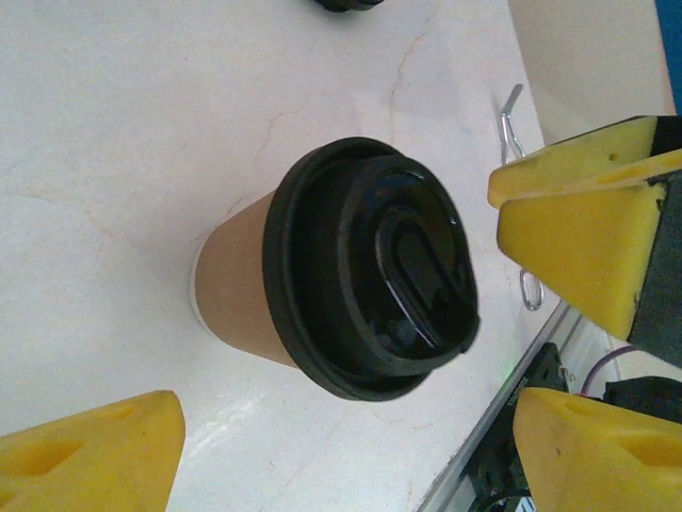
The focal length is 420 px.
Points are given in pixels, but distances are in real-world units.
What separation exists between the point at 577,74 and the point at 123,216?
569 millimetres

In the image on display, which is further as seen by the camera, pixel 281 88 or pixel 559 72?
pixel 559 72

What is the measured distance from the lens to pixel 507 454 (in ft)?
1.13

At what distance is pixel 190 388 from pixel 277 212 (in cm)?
10.7

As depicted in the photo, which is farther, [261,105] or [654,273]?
[261,105]

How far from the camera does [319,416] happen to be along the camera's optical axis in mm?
230

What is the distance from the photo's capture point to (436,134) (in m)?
0.35

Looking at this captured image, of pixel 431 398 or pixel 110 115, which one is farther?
pixel 431 398

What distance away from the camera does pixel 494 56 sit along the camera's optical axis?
44.8cm

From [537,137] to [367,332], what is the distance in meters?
0.49

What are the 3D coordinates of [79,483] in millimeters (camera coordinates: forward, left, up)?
(60, 38, -33)

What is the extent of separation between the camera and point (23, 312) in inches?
5.76

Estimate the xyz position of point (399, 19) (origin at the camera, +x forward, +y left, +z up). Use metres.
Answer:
(0.330, -0.046, 0.187)

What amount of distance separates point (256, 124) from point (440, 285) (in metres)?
0.14

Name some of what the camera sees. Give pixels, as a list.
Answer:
- cup (240, 293)

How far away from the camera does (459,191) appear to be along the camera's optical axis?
0.36 metres

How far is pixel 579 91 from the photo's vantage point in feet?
1.75

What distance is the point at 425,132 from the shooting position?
1.105 ft
